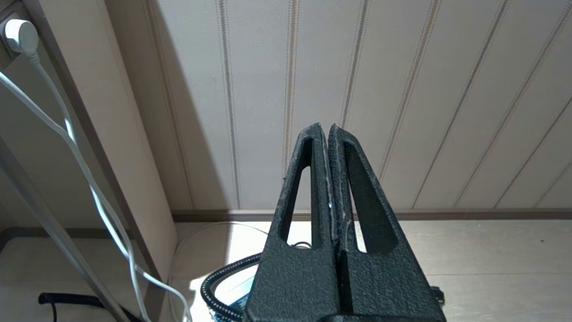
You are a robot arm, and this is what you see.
Operator: Estimate the distance from the camera to the spot at [61, 35]. Measure in metres.
Robot: 0.442 m
Operator: What is the direct line distance between the spot at [407, 123] and the spot at [46, 295] (metres)?
Robot: 0.878 m
Operator: I'd like the distance from the camera to the spot at [212, 110]. Measure in metres.
Robot: 0.761 m
Operator: Along the viewing direction, how far away is the spot at [407, 123] (metres)?
Robot: 0.745 m
Operator: The spot at [46, 295] is how far from the camera (metres)?
Robot: 0.836 m
Operator: Depth of the spot at [145, 236] from the viewer (metres)?
Robot: 0.744 m
Operator: Distance of the spot at [315, 27] from the lens (metres)?
Robot: 0.610 m
